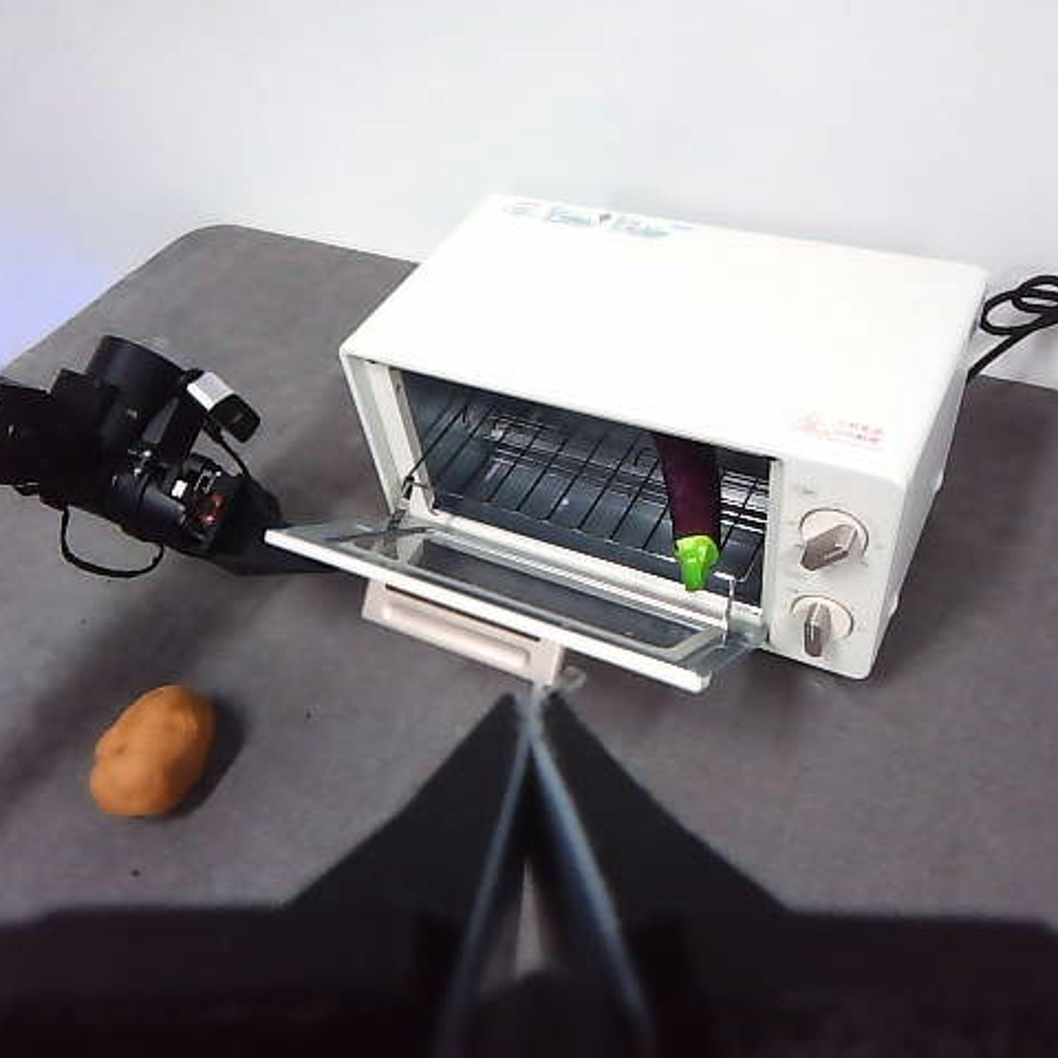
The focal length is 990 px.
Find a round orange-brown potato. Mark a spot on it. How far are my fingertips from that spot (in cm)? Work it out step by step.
Where the fingertips would meet: at (532, 717), depth ≈ 13.4 cm
Round orange-brown potato: at (153, 752), depth ≈ 62.1 cm
Ahead = object depth − fingertip depth = 62.1 − 13.4 = 48.7 cm
Right of the fingertips ≈ -23.7 cm
Down from the fingertips ≈ 11.6 cm
Distance = √(ahead² + right² + down²) = √(48.7² + (-23.7)² + 11.6²) = 55.4 cm
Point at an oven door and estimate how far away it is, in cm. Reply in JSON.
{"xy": [516, 578], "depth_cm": 72.4}
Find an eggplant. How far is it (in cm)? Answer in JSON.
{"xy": [691, 492], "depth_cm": 60.9}
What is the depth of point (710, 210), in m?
0.881
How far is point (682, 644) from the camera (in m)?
0.605
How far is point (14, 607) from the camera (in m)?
0.788
